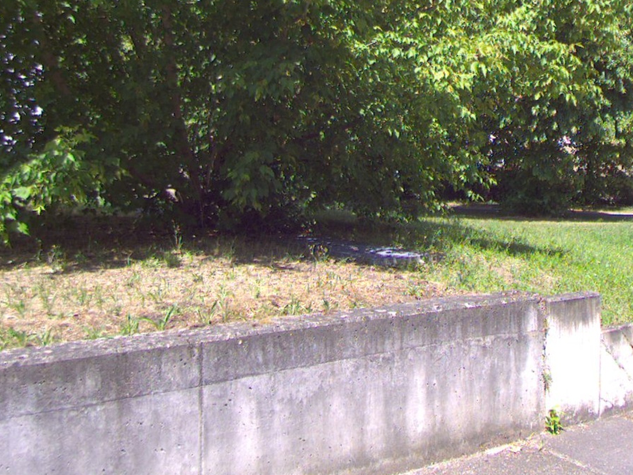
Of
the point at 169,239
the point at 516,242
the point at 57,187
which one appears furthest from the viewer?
the point at 516,242

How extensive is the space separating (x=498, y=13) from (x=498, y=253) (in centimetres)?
237

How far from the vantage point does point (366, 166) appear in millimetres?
8224

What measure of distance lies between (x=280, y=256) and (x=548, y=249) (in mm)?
4359

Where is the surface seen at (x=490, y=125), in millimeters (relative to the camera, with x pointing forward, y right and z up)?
(20804, 5282, 3267)

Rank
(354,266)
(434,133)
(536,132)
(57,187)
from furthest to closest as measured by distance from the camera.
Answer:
(536,132), (434,133), (354,266), (57,187)

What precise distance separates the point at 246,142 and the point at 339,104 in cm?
175

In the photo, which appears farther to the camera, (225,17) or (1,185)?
(225,17)

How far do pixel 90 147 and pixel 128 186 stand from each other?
93 cm

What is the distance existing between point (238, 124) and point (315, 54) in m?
0.82

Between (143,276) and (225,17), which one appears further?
(225,17)

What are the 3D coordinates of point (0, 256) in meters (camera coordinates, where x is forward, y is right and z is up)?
(5.45, -2.41, -0.13)

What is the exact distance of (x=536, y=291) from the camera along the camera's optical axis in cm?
529

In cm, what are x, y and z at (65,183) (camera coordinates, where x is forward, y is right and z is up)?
(501, -178, 37)

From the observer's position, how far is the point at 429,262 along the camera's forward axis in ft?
18.9

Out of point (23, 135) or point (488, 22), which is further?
point (488, 22)

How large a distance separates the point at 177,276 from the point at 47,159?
3.85 feet

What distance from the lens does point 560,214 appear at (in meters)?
20.5

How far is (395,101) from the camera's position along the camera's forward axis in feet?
22.5

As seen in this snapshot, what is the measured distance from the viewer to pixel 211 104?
5775mm

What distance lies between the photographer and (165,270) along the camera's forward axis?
4759mm

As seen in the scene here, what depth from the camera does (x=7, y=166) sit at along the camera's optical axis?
5.02 metres

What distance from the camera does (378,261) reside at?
5.63 m
